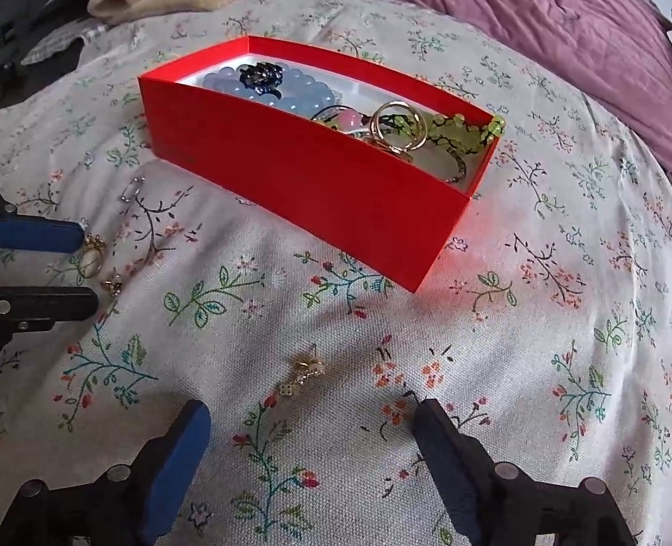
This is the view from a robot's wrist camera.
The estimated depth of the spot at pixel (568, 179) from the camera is 222 mm.
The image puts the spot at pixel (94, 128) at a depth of 195 mm.
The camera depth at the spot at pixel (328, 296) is 137 mm.
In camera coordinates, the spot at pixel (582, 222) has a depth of 197 mm.
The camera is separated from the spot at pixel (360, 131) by 157 mm.
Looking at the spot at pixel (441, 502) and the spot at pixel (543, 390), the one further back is the spot at pixel (543, 390).
